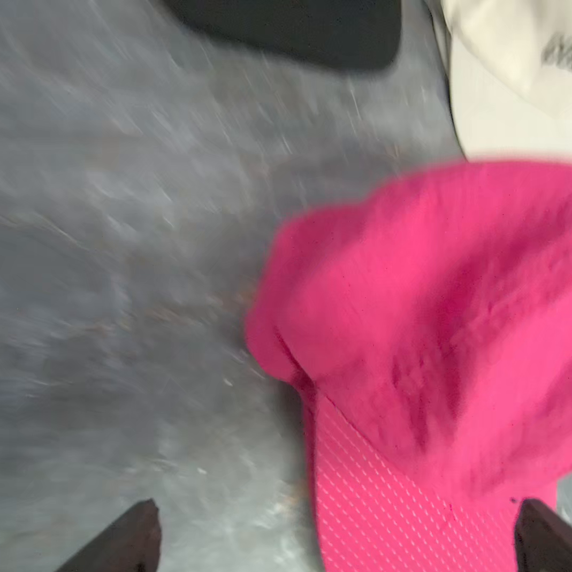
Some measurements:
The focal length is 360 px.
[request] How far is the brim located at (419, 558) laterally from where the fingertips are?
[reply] I'd say 0.047 metres right.
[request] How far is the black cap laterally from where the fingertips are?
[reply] I'd say 0.008 metres right.
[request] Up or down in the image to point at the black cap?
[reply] It's up.
